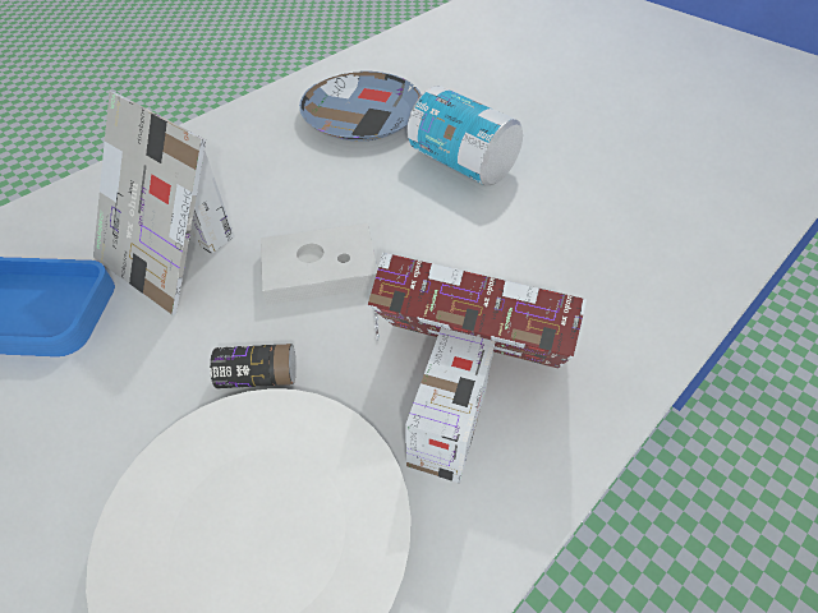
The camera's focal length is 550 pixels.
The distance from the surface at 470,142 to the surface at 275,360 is 11.9 in.
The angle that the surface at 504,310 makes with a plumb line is 60°.
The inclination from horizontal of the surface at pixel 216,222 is 90°.
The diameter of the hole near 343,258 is 0.5 in.
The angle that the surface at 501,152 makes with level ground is 90°.
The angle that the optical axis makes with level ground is 51°.
